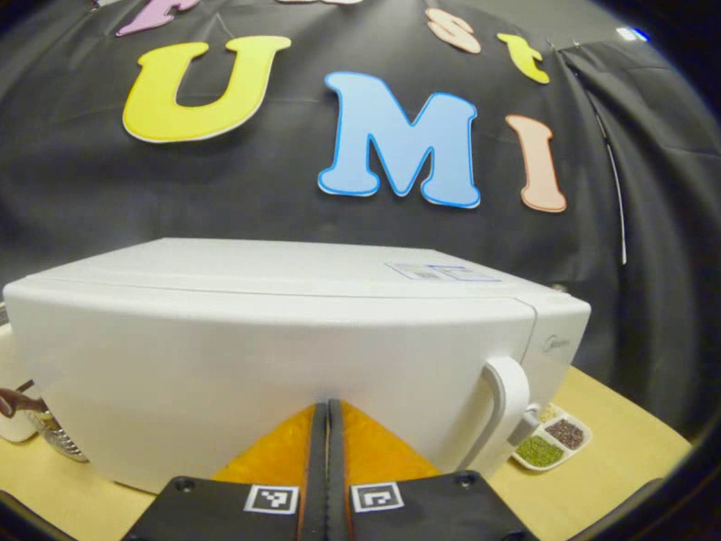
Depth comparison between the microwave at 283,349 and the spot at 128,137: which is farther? spot at 128,137
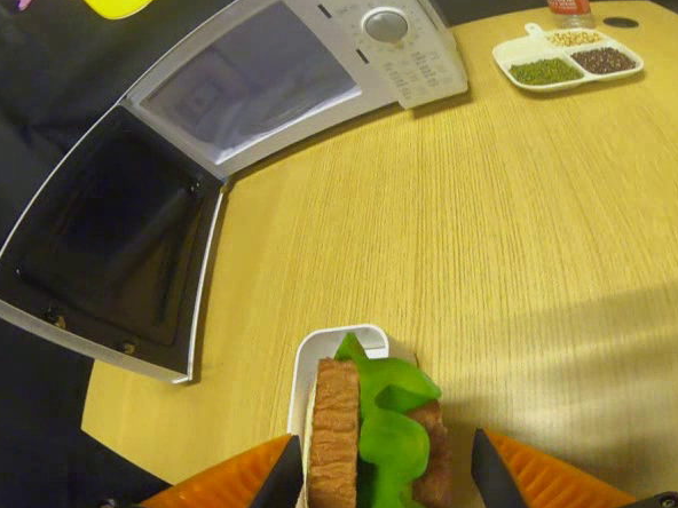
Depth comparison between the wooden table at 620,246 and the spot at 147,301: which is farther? spot at 147,301
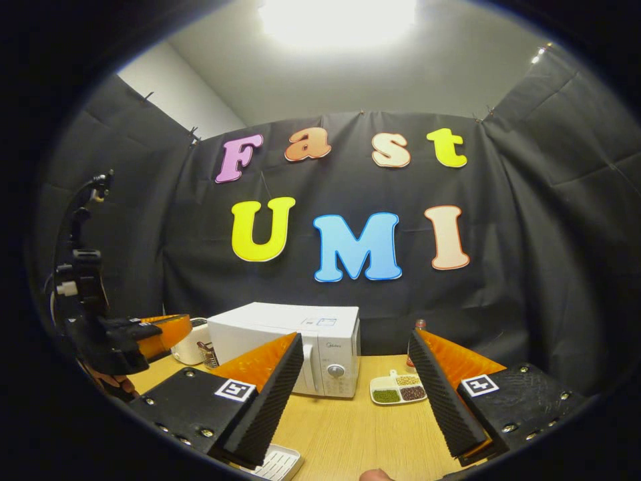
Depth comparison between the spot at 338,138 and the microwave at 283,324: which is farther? spot at 338,138
